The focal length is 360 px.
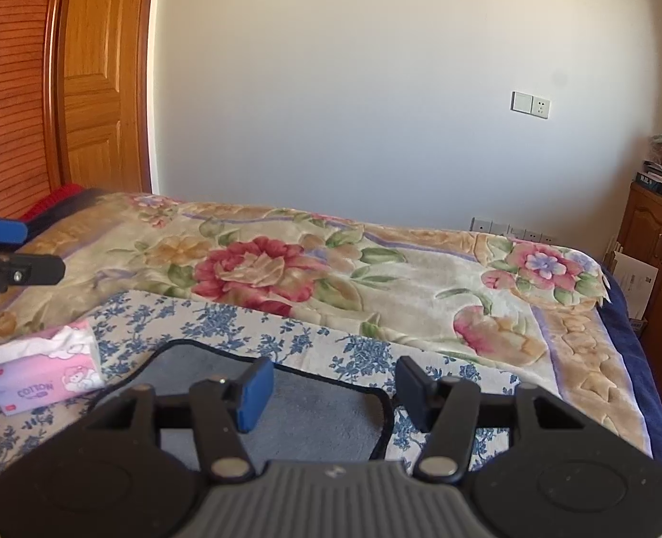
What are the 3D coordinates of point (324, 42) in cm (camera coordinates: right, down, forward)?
(-3.1, -99.5, 132.2)

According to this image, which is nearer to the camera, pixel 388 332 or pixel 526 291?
pixel 388 332

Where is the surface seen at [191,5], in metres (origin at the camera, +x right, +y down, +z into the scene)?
(-0.730, -1.377, 1.351)

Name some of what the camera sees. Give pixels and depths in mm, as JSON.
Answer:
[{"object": "pink tissue pack", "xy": [46, 371], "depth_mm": 286}]

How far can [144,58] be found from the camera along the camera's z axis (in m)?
1.479

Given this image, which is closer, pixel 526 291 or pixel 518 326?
pixel 518 326

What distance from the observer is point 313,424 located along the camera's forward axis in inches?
12.98

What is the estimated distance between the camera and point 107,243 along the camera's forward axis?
2.339 ft

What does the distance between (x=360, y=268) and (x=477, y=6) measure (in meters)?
1.267

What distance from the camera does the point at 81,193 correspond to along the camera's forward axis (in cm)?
85.1

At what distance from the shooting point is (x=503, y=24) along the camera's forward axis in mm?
1069

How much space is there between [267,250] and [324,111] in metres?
0.983

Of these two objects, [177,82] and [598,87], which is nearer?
[598,87]

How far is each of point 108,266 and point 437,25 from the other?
1.451 m

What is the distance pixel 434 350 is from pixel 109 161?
176.8cm

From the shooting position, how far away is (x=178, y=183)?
6.081 feet

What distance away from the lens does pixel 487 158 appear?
53.13 inches

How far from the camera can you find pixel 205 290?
60.5cm
